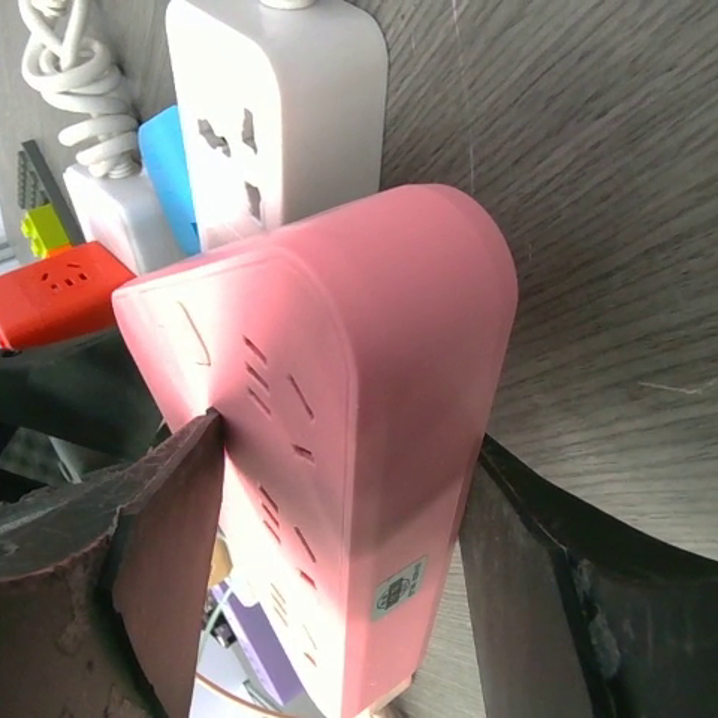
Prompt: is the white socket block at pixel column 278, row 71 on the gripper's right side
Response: Nope

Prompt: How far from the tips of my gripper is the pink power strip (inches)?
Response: 2.4 inches

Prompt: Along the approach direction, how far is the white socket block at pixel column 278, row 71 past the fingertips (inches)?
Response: 1.9 inches

